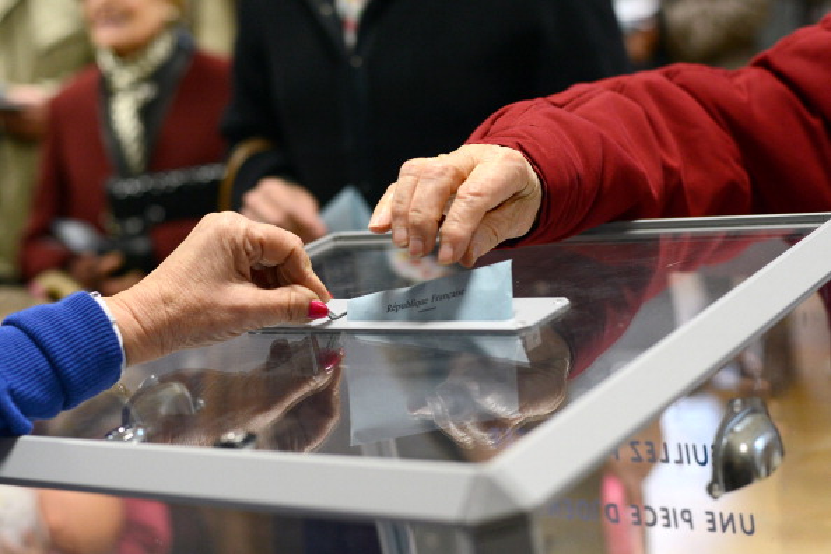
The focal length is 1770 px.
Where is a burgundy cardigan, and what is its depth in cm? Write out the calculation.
Position in the image: (93, 161)
Opposite edges: (23, 239), (227, 74)
Apparent size = √((227 - 23)² + (239 - 74)²) = 262 px
Actual size ≈ 65.9 cm
Distance = focal length · actual size / apparent size = 1770 · 65.9 / 262 = 445.2 cm
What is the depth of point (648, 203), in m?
2.37
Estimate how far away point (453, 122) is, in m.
3.07
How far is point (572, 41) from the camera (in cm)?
302.5
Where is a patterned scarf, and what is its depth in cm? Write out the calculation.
Position in the image: (133, 94)
Opposite edges: (130, 172), (161, 32)
Apparent size = √((161 - 130)² + (172 - 32)²) = 143 px
Actual size ≈ 35.5 cm
Distance = focal length · actual size / apparent size = 1770 · 35.5 / 143 = 439.4 cm
